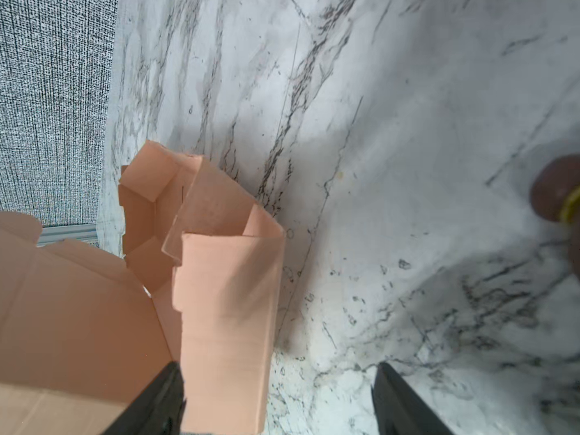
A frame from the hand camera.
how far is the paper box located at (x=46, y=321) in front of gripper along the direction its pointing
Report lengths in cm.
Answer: 5.1
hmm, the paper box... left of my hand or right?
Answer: left
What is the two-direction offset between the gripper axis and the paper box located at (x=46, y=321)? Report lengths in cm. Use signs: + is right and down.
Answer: -13.1, 2.6
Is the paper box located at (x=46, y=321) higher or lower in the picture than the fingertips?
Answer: higher
